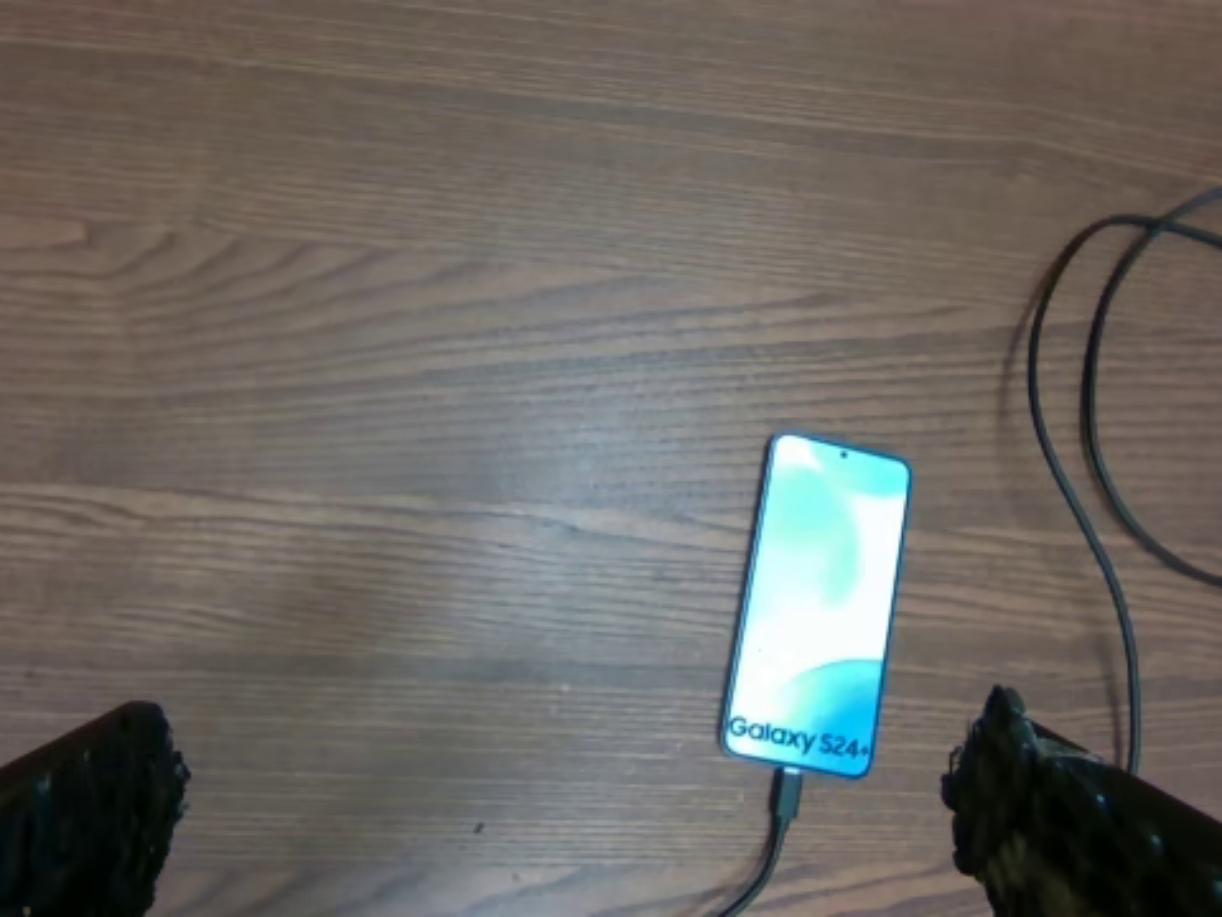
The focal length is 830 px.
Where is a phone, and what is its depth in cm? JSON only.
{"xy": [831, 510], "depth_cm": 40.9}
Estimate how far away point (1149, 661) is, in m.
0.433
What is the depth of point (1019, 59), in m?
0.476
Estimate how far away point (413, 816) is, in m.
0.367
